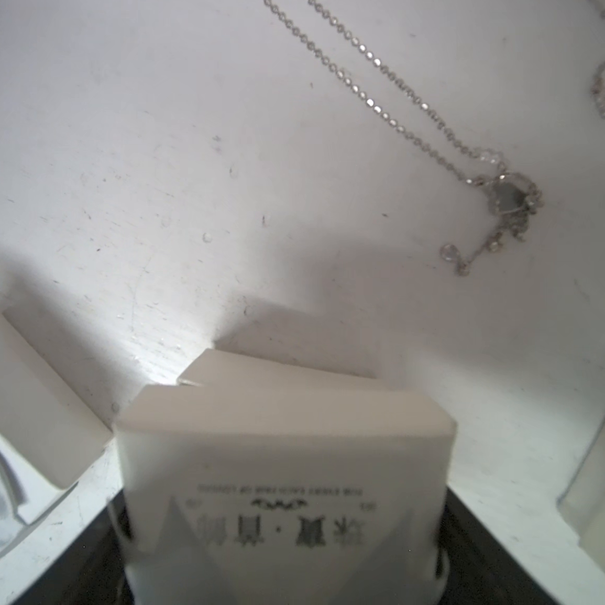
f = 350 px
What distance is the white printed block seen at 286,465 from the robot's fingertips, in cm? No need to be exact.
3
